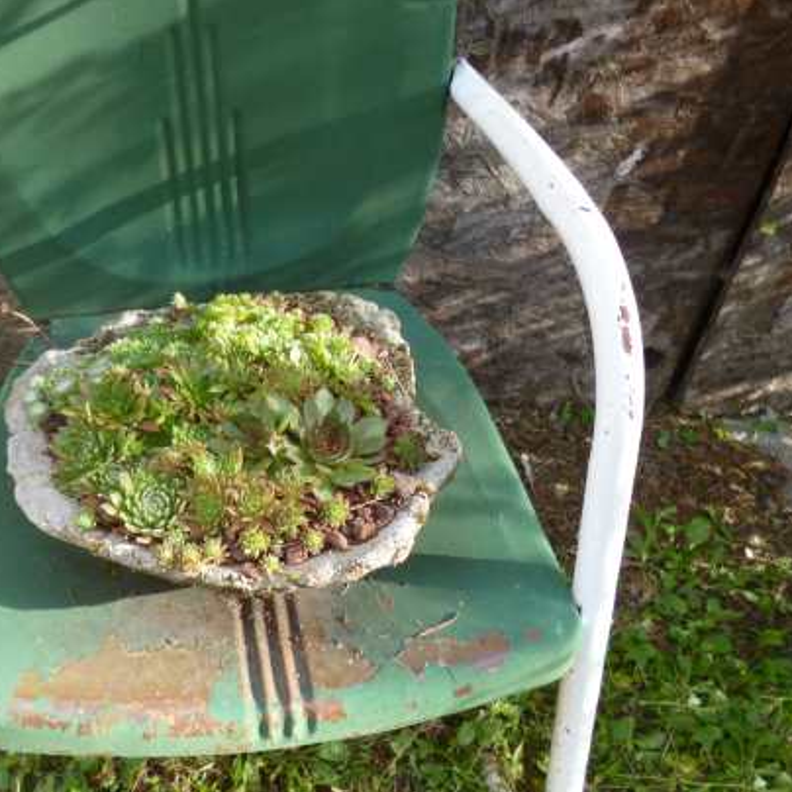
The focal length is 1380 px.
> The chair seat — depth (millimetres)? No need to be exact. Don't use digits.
One thousand forty-six millimetres.
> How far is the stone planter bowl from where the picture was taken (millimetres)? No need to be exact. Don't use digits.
One thousand thirty-one millimetres.
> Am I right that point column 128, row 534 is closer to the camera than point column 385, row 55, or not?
Yes.
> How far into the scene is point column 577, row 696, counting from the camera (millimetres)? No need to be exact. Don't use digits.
One thousand one hundred three millimetres.
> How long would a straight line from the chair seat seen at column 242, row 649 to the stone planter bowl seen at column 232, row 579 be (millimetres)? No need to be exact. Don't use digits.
Fifty-eight millimetres.
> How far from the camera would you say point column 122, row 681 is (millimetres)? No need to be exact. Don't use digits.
One thousand seventeen millimetres.
